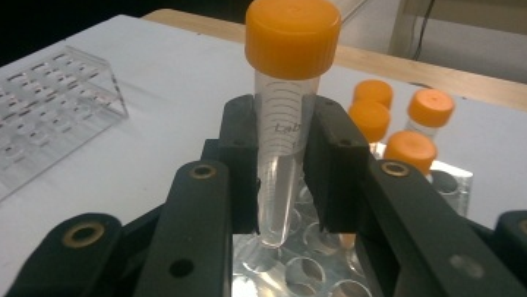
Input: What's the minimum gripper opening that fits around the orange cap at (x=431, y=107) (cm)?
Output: 2.0 centimeters
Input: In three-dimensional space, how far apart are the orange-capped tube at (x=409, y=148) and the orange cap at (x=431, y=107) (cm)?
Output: 3.9 centimeters
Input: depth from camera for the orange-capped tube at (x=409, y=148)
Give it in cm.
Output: 13.7 centimeters
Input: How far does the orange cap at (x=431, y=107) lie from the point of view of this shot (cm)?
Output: 16.2 centimeters
